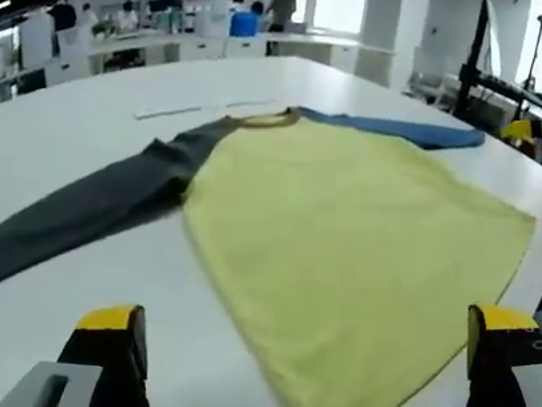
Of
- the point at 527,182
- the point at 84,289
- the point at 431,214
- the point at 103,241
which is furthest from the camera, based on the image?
the point at 527,182

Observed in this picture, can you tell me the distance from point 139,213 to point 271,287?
149mm

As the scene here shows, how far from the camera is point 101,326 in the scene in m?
0.084

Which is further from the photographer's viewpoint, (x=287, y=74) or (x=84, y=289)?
(x=287, y=74)

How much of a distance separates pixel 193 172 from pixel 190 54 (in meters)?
2.208

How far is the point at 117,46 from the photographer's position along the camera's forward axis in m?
1.987

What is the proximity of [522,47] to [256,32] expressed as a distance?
3.790 metres

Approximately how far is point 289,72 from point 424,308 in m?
0.813

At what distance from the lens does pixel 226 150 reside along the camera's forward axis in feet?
1.171

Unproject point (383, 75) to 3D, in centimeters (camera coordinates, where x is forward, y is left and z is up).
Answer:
(344.9, -153.4, 178.6)

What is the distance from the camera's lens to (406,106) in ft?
2.092

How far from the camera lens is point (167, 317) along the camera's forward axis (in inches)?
6.90

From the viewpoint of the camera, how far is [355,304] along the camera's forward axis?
0.186 m

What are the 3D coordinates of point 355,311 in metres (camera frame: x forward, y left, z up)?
(0.181, -0.057, -0.075)

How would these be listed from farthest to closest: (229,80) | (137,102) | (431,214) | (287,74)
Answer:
1. (287,74)
2. (229,80)
3. (137,102)
4. (431,214)

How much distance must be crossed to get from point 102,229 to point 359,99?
1.981 ft

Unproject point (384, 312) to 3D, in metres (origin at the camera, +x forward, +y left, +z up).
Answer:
(0.179, -0.078, -0.078)

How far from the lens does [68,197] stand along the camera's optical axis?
0.256 m

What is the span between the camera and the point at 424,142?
16.70 inches

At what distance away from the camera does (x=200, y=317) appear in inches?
6.98

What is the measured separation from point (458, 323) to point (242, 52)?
2557 millimetres

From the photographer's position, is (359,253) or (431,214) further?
(431,214)

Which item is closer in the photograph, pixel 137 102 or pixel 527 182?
pixel 527 182
